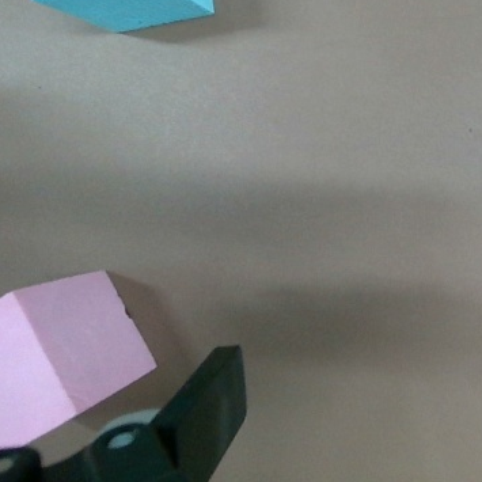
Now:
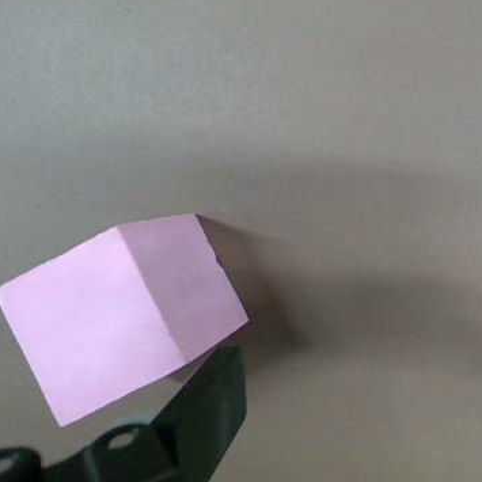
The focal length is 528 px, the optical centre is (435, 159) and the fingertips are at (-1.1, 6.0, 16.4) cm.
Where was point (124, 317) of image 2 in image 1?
[17, 374]
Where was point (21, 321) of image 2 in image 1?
out of view
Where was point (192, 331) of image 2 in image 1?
[88, 383]
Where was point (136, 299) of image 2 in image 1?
[29, 357]
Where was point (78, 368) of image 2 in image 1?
out of view
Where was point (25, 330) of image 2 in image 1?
out of view
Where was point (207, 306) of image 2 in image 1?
[108, 357]
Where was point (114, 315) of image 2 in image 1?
[10, 373]
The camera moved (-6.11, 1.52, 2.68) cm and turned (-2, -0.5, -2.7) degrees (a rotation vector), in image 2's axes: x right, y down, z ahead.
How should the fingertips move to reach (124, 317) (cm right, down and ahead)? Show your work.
Match in image 1: (17, 374)
Lens distortion: small
With the camera's turn undone = (17, 374) rotated by (2, 0.5, 2.7) degrees = (21, 332)
Shift in x = 21 - 124 = -103 px
Pixels from centre = 21 - 435 = -414 px
Depth = (focal length * move right - pixels from centre * move ahead) / shift = (528 * (-6.11) - (-414) * 2.68) / (-103) = (-3226.08 - (-1109.52)) / (-103) = -2116.56 / (-103) = 20.5 cm
Right of the camera: about -12.2 cm
Down from the camera: about 6.2 cm
From the fingertips = (right, down, depth) - fingertips = (-12.2, 6.2, 20.5) - (-1.1, 6.0, 16.4) = (-11.1, 0.2, 4.1) cm
If I closed now, would that point be between the fingertips? no
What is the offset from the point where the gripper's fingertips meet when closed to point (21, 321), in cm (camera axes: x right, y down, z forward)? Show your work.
Match in image 1: out of view, so can't triangulate
Depth by eye: about 20.8 cm
Right of the camera: about -16.5 cm
Down from the camera: about 6.5 cm
From the fingertips = (right, down, depth) - fingertips = (-16.5, 6.5, 20.8) - (-1.1, 6.0, 16.4) = (-15.4, 0.5, 4.4) cm
If I closed now, would that point be between the fingertips? no
